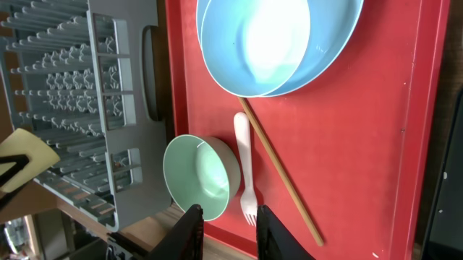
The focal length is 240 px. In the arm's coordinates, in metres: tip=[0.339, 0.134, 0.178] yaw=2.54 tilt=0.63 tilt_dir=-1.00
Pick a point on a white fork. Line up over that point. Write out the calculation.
White fork: pixel (240, 120)
Where the gripper would land: (328, 134)
Offset right in the image: about -0.104 m
Offset up in the image: about 0.006 m
Image right, in the arm's axes = (cos(yaw), sin(yaw)) = (cos(2.54), sin(2.54)) = (-0.824, 0.566)
Image up, in the arm's axes = (-sin(yaw), cos(yaw)) = (-0.566, -0.824)
Move = offset right * image right + offset up * image up = -0.104 * (-0.824, 0.566) + 0.006 * (-0.566, -0.824) = (0.082, -0.064) m
Goal = tip + move = (0.339, 0.134) + (0.082, -0.064) = (0.421, 0.070) m
Distance to move = sqrt(0.082^2 + (-0.064)^2) = 0.104 m
Lined up already (within 0.02 m)? 0.104 >= 0.02, so no
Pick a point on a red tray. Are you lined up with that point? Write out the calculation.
Red tray: pixel (346, 126)
Where the gripper would land: (328, 134)
Offset right in the image: about 0.017 m
Offset up in the image: about 0.010 m
Image right, in the arm's axes = (cos(yaw), sin(yaw)) = (cos(2.54), sin(2.54)) = (-0.824, 0.566)
Image up, in the arm's axes = (-sin(yaw), cos(yaw)) = (-0.566, -0.824)
Move = offset right * image right + offset up * image up = 0.017 * (-0.824, 0.566) + 0.010 * (-0.566, -0.824) = (-0.020, 0.001) m
Goal = tip + move = (0.339, 0.134) + (-0.020, 0.001) = (0.319, 0.135) m
Distance to move = sqrt((-0.020)^2 + 0.001^2) = 0.02002 m
Lined up (within 0.02 m)? 0.02002 >= 0.02, so no
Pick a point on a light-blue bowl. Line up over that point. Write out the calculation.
Light-blue bowl: pixel (256, 29)
Where the gripper would land: (328, 134)
Offset right in the image: about -0.086 m
Offset up in the image: about 0.112 m
Image right, in the arm's axes = (cos(yaw), sin(yaw)) = (cos(2.54), sin(2.54)) = (-0.824, 0.566)
Image up, in the arm's axes = (-sin(yaw), cos(yaw)) = (-0.566, -0.824)
Move = offset right * image right + offset up * image up = -0.086 * (-0.824, 0.566) + 0.112 * (-0.566, -0.824) = (0.007, -0.141) m
Goal = tip + move = (0.339, 0.134) + (0.007, -0.141) = (0.346, -0.007) m
Distance to move = sqrt(0.007^2 + (-0.141)^2) = 0.141 m
Lined up already (within 0.02 m)? 0.141 >= 0.02, so no
